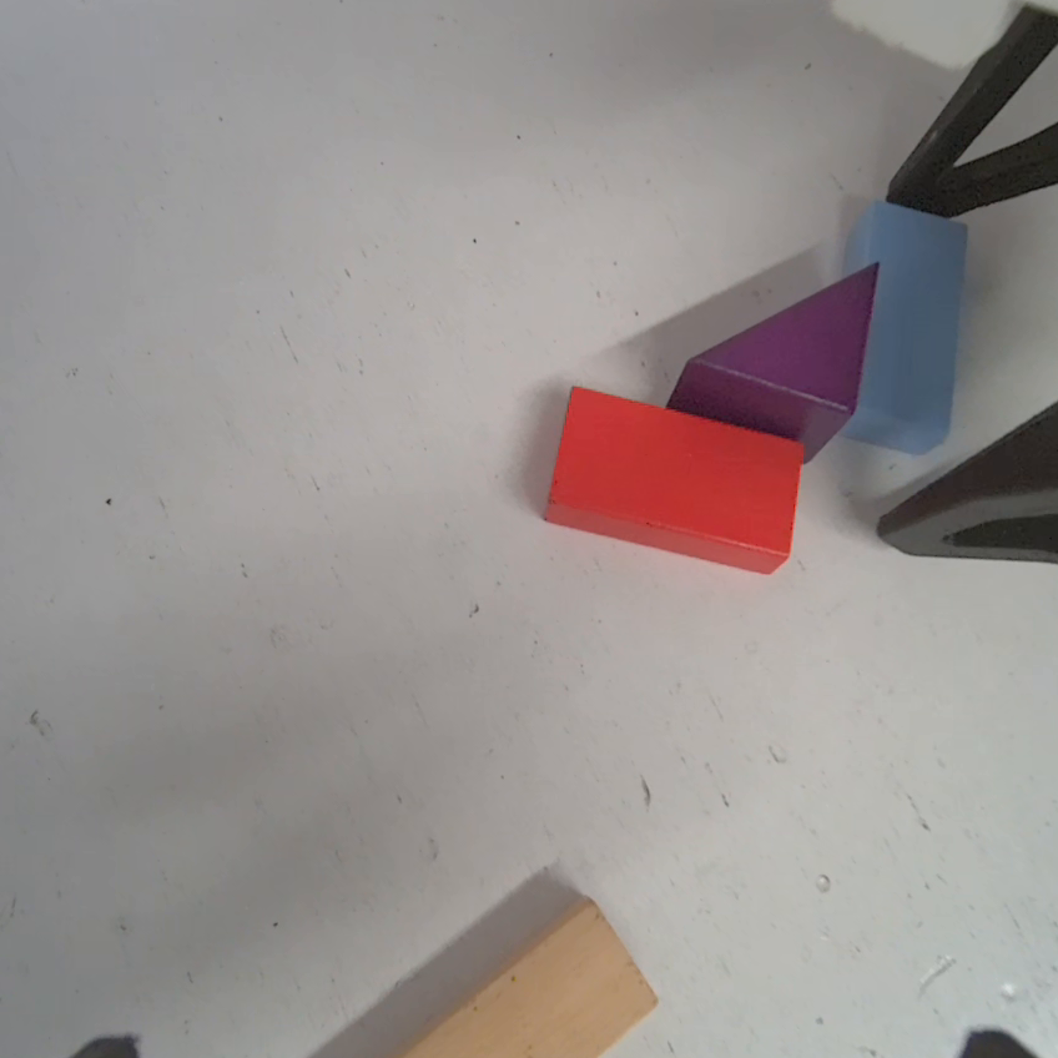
The red block at (671, 480), compared to the teal block at (903, 241), appears on the left side in the image.
Sliding the red block at (671, 480) over to the teal block at (903, 241) would move it in the image in this vertical direction: up.
